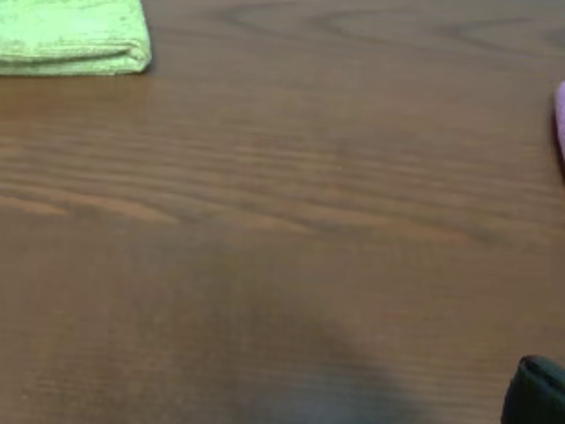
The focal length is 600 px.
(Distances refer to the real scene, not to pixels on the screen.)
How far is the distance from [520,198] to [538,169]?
0.119 feet

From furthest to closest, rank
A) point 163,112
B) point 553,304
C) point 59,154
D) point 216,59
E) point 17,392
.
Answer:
point 216,59 > point 163,112 > point 59,154 > point 553,304 > point 17,392

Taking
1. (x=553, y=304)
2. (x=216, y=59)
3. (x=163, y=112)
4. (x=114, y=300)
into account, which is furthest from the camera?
(x=216, y=59)

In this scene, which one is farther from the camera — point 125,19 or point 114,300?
point 125,19

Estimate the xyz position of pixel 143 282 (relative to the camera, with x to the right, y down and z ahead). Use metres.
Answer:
(-0.069, 0.035, 0.291)

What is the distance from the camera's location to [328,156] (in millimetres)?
378

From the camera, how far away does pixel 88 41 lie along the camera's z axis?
399mm

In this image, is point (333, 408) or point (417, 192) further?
point (417, 192)

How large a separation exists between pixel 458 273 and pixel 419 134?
120 millimetres

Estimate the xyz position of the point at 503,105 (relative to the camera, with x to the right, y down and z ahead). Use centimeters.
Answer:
(15.9, -7.8, 44.1)

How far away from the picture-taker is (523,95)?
452mm

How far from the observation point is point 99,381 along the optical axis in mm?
252

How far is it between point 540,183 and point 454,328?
13.7cm

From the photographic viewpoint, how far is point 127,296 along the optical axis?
28.4 cm

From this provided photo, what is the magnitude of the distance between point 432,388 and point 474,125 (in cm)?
21.2

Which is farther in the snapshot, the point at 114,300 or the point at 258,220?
the point at 258,220

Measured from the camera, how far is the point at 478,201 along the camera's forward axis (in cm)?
36.1

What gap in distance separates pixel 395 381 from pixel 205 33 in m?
0.32

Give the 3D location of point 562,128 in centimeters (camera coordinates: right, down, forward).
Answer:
(18.8, -5.7, 41.6)

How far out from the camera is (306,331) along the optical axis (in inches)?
11.12

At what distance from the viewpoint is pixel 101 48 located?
0.40 metres

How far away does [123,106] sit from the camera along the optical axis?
1.292 feet

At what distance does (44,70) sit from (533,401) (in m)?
0.39
